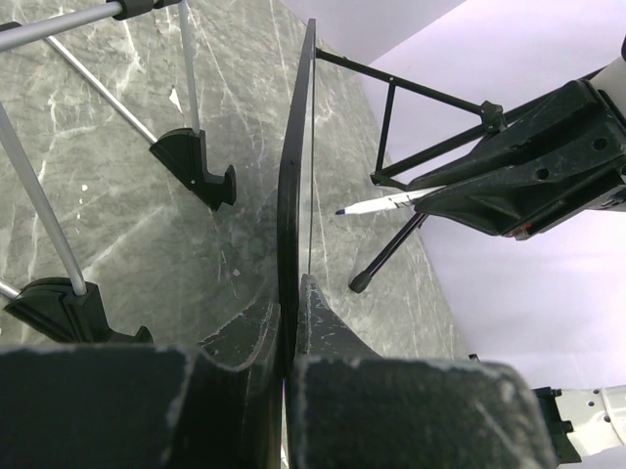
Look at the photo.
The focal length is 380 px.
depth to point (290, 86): 55 centimetres
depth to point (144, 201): 27 centimetres
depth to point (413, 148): 87 centimetres
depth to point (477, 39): 79 centimetres
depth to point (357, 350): 8 centimetres
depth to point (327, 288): 42 centimetres
